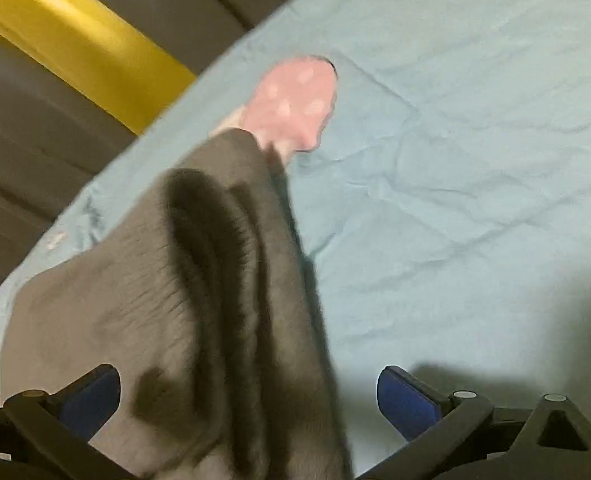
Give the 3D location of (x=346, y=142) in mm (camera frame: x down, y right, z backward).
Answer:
(-57, 30, -239)

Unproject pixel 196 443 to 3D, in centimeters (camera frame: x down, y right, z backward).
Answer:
(6.7, -3.2, -12.3)

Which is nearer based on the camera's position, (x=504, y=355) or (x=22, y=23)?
(x=504, y=355)

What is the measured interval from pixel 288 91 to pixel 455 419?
27.4cm

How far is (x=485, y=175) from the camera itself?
17.4 cm

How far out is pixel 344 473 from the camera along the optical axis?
0.148m

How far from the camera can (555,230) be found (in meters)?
0.142

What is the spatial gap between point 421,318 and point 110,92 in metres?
1.172

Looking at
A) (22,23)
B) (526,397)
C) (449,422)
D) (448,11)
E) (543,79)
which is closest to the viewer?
(449,422)

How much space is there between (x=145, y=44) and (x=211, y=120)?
2.694ft

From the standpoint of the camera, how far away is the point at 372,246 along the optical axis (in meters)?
0.196

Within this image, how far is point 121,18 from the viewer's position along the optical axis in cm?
93.3

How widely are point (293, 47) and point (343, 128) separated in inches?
5.80

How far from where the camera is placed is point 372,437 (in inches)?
5.91

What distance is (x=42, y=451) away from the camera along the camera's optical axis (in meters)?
0.057

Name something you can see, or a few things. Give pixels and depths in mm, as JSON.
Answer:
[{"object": "pants", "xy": [185, 317], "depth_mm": 143}]

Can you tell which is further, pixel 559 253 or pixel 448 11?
pixel 448 11

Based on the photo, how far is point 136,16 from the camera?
37.10 inches
